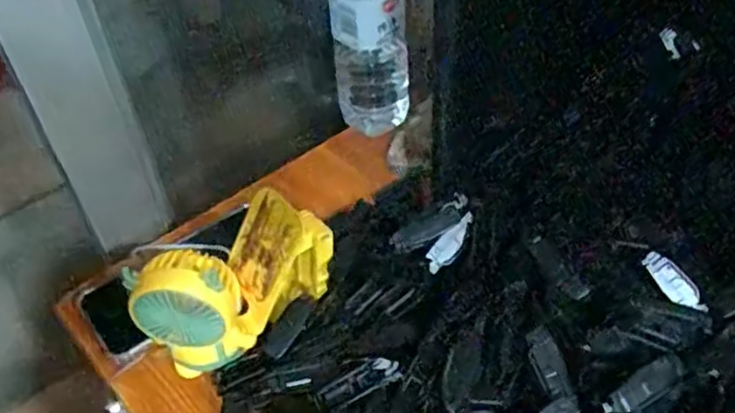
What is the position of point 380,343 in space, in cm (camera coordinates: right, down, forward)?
(0.8, 8.9, 42.8)

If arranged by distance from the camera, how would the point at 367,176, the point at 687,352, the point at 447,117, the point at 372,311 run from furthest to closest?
the point at 367,176 → the point at 447,117 → the point at 372,311 → the point at 687,352

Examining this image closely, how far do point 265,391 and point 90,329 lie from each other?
0.551ft

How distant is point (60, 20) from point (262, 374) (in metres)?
0.368

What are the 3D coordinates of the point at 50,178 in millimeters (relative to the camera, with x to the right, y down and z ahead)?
(-749, -65, 1548)

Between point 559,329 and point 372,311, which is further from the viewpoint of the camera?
point 372,311

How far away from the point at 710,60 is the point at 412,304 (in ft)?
0.892

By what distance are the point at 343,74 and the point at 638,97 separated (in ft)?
0.954

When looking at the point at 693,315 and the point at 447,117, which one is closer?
the point at 693,315

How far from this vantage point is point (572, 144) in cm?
48.0

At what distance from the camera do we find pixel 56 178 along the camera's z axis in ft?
5.121

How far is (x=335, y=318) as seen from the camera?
454 millimetres

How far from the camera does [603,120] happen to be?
476 mm

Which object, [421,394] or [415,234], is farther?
[415,234]

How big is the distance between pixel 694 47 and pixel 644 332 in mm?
214

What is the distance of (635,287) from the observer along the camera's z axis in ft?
1.317

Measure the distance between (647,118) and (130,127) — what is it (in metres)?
0.563

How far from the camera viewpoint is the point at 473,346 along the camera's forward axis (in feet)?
1.329

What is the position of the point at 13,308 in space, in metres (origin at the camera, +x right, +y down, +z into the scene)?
(-0.712, 0.205, 1.319)

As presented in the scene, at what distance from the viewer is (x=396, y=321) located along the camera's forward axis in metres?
0.431

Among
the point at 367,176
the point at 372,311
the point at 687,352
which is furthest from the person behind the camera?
the point at 367,176

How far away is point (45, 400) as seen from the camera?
1.148 m

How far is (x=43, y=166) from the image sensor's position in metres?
1.569
